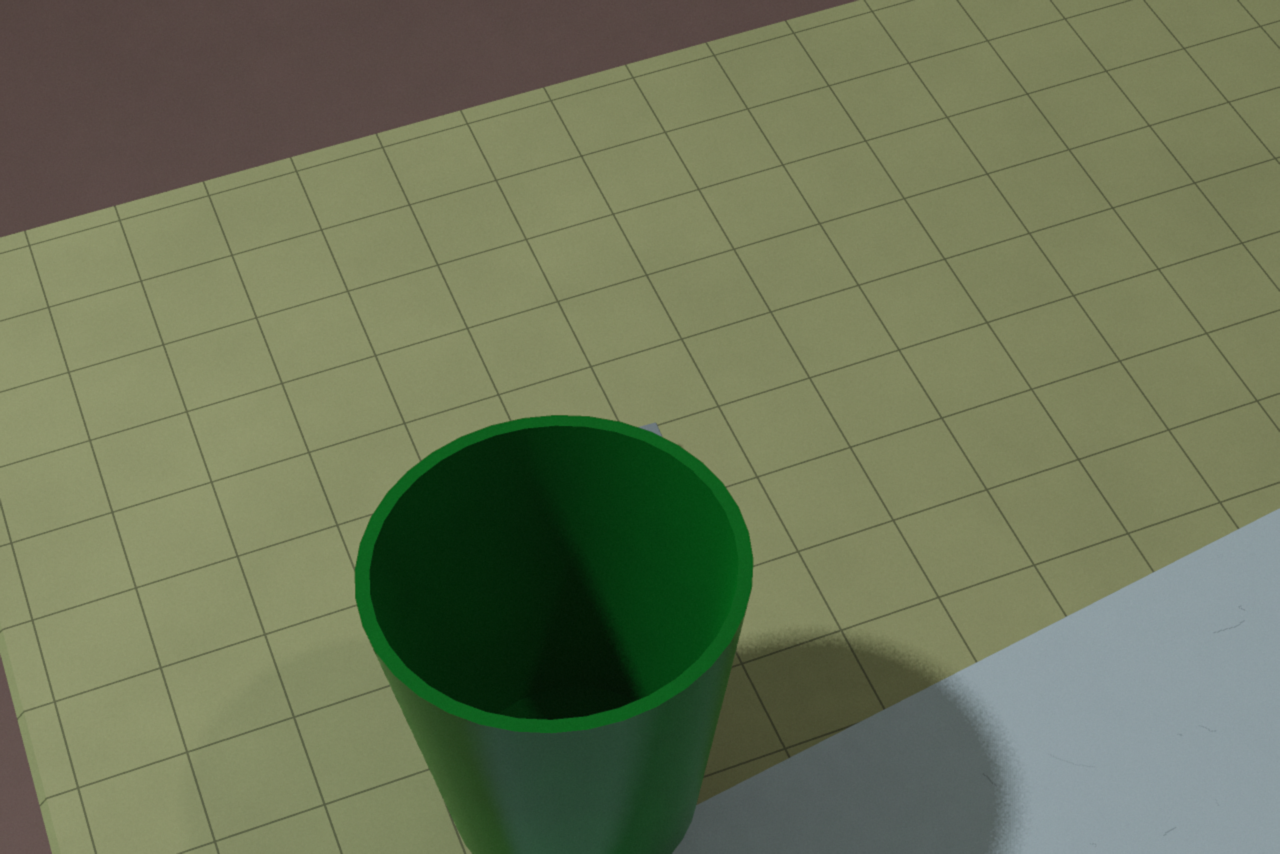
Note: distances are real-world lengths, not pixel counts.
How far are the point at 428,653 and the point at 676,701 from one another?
0.076 m

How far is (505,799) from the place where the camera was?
1.580 feet

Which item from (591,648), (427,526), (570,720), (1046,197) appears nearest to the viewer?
(570,720)

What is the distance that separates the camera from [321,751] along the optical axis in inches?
21.64

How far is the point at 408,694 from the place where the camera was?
46.4 centimetres

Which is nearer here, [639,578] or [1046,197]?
[639,578]

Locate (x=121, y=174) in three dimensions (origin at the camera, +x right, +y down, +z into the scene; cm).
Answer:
(-38.2, -18.6, 177.2)

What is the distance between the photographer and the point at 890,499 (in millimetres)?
593

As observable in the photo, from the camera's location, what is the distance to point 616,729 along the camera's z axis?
455 mm

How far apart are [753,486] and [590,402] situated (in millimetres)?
50

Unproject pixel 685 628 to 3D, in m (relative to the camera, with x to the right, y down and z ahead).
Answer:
(0.010, 0.044, 0.520)

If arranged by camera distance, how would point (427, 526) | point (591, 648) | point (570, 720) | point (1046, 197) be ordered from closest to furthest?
point (570, 720) → point (427, 526) → point (591, 648) → point (1046, 197)

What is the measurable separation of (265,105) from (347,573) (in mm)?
1283

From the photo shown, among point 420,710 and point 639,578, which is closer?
point 420,710

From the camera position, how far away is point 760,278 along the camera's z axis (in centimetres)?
64.4

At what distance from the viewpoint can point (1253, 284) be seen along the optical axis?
0.637 m

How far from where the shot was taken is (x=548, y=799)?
0.478 metres

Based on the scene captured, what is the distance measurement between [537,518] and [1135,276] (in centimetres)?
20.6

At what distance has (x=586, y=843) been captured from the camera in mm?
497

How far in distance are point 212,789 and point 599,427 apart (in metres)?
0.128

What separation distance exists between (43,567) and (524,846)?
6.23 inches

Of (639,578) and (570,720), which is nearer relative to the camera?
(570,720)

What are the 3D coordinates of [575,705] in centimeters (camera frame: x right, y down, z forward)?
(-1.5, 6.4, 55.0)
